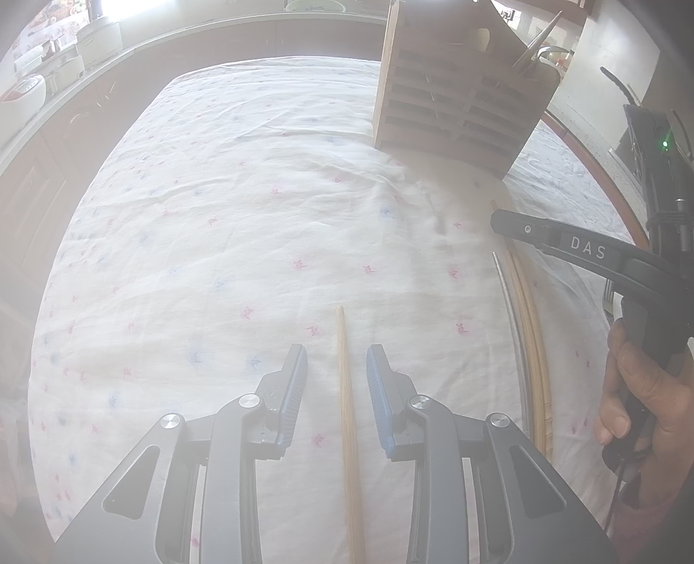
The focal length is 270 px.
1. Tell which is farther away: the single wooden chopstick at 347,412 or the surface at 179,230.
surface at 179,230
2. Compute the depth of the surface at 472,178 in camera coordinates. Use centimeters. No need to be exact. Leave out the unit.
21
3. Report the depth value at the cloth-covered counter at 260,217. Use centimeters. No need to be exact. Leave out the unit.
16
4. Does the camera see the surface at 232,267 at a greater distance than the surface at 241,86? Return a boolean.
false
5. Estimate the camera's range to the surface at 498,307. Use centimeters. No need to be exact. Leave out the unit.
15
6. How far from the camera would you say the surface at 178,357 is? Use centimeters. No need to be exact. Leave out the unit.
12
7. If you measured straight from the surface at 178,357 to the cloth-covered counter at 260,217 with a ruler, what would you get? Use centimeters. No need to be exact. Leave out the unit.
10
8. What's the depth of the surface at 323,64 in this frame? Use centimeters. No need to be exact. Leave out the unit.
33
